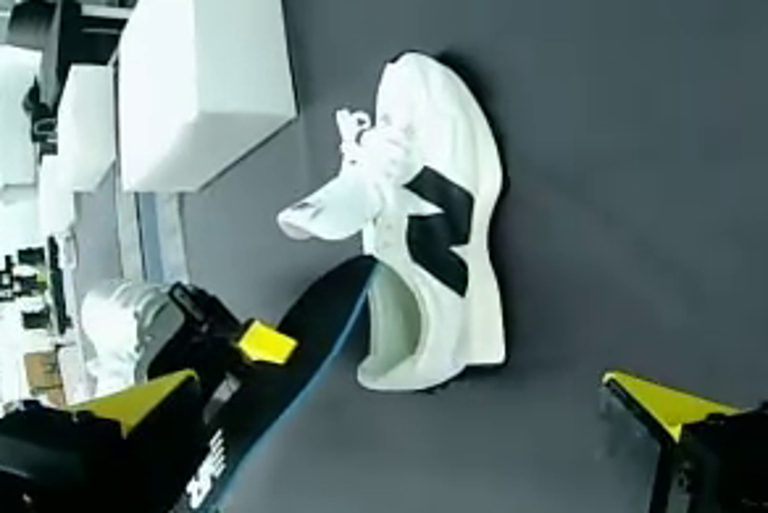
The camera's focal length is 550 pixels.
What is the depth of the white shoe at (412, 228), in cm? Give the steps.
Real size: about 24.5 cm
Endpoints: (352, 110), (481, 363)
Size in pixels = sqrt((481 - 352)^2 + (363 - 110)^2) = 284 px
Distance from the camera = focal length * real size / size in pixels = 550 * 24.5 / 284 = 47.4 cm
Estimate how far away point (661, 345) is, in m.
0.35
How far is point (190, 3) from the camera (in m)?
0.63
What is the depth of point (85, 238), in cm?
194.9
